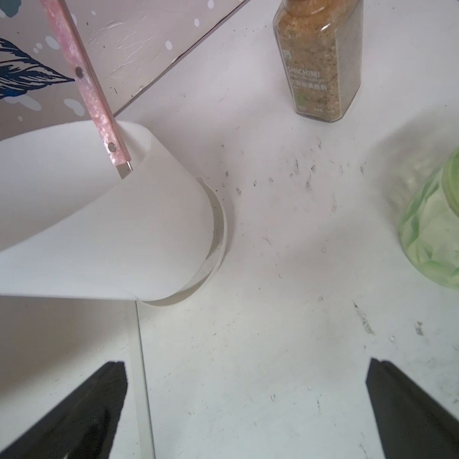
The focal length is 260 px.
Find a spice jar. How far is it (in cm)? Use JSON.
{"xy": [316, 26], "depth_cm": 16.6}
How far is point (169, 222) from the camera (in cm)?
15.1
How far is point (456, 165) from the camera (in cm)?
12.1
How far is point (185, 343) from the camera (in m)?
0.227
